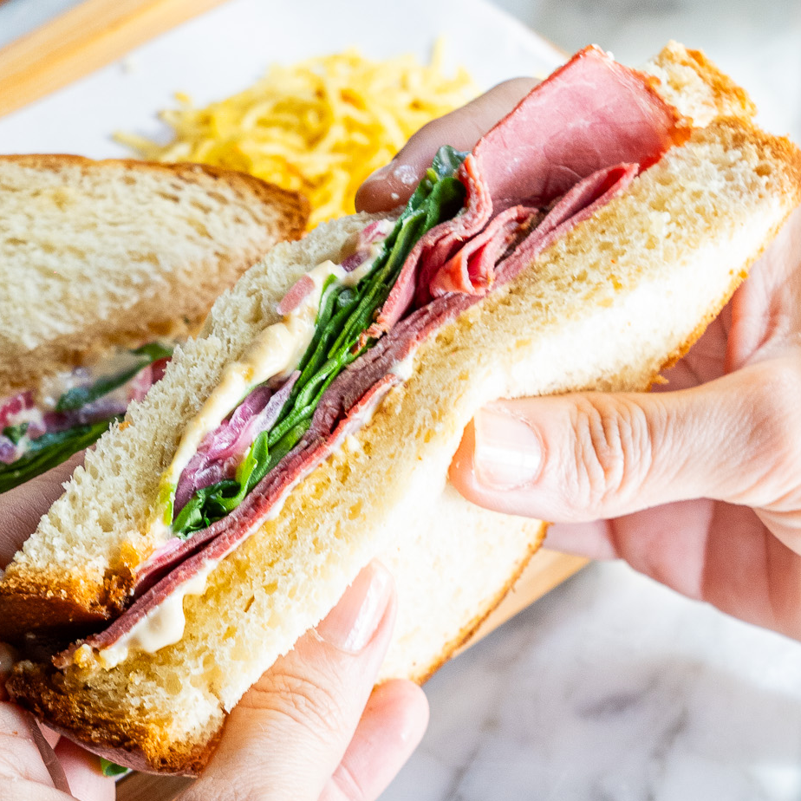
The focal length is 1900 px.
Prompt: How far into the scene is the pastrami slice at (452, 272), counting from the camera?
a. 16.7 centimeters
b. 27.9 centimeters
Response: b.

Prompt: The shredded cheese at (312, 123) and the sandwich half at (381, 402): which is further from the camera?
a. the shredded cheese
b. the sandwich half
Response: a.

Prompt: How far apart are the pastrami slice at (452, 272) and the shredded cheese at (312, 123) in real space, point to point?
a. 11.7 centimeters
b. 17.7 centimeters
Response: a.

